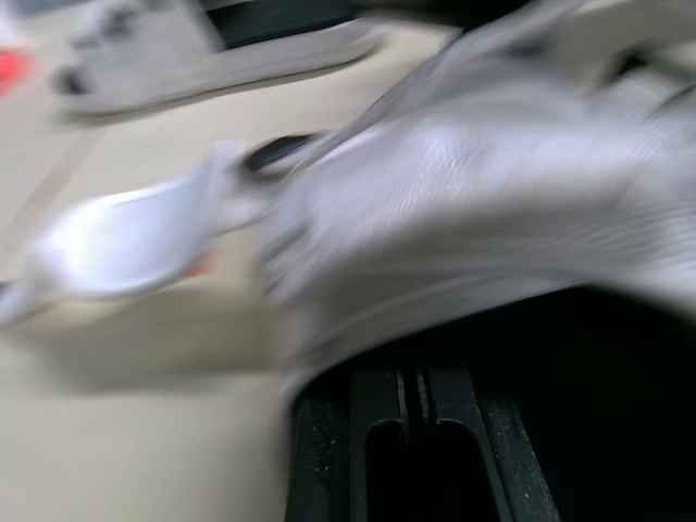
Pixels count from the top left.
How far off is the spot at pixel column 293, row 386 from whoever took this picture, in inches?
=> Roughly 3 in
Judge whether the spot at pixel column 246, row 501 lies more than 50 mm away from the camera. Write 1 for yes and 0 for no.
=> 1
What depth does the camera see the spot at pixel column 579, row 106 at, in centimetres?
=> Roughly 8 cm
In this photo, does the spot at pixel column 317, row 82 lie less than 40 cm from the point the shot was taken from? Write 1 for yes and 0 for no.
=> 1
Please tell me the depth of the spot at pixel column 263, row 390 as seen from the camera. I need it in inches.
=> Roughly 5 in
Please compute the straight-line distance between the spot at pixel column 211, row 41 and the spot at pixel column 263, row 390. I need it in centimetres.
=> Roughly 24 cm
